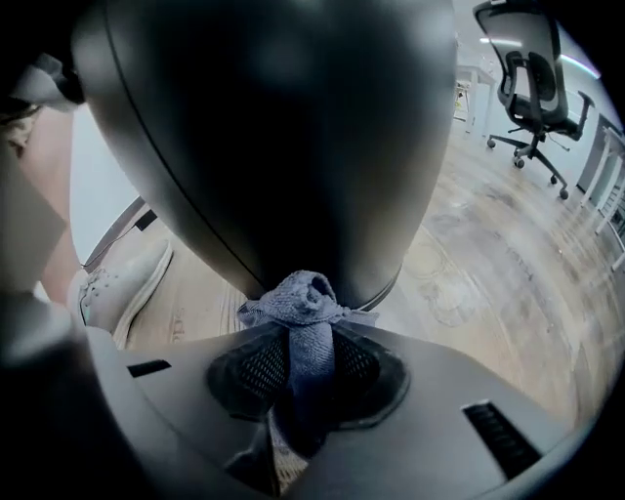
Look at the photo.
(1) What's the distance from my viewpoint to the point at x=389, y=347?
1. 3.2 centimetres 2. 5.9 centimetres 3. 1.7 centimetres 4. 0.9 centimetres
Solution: 2. 5.9 centimetres
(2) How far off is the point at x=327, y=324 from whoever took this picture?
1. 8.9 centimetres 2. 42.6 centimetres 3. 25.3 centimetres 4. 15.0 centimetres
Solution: 1. 8.9 centimetres
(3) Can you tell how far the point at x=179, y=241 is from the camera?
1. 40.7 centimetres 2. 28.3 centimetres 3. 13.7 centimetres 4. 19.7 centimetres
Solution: 2. 28.3 centimetres
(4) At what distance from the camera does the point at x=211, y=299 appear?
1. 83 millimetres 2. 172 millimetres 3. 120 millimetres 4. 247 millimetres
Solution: 2. 172 millimetres
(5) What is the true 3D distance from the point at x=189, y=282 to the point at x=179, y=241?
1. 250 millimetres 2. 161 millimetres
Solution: 2. 161 millimetres
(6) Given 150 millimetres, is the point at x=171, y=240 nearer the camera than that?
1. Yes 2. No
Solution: 2. No
